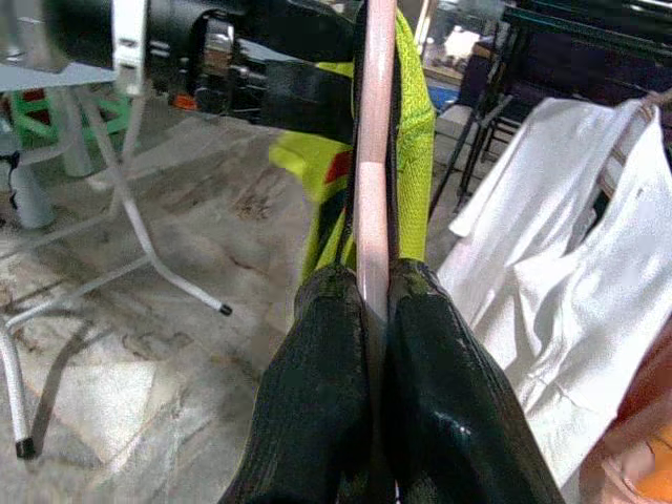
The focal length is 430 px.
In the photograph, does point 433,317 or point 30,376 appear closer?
point 433,317

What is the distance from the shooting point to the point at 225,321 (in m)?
1.100

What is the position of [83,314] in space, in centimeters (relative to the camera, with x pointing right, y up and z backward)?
(-62.3, -15.9, -104.8)

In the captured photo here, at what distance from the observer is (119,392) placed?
919mm

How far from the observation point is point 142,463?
2.711 feet

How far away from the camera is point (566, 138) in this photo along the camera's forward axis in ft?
2.025

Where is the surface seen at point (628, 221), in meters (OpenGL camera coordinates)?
(0.353, 0.035, -0.508)

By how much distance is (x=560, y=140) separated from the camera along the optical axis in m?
0.626

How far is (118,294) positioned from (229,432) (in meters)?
0.488

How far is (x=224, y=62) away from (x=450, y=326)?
0.153 meters

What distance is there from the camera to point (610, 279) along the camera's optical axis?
0.524 metres

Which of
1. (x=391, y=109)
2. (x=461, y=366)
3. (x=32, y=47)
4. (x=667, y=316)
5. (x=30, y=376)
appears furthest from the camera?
(x=30, y=376)

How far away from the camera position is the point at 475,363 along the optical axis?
61mm

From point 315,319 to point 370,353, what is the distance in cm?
1.3

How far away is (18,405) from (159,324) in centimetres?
31.7

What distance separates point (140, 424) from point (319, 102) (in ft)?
2.983

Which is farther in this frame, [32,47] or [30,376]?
[30,376]

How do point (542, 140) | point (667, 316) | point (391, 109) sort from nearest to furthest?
point (391, 109) → point (667, 316) → point (542, 140)

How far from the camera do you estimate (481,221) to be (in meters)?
0.758

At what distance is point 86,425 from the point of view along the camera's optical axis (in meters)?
0.860

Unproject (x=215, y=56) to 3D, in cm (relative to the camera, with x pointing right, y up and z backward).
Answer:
(-4.9, 8.0, -17.4)

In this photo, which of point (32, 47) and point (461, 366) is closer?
point (461, 366)

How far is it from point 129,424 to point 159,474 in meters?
0.124
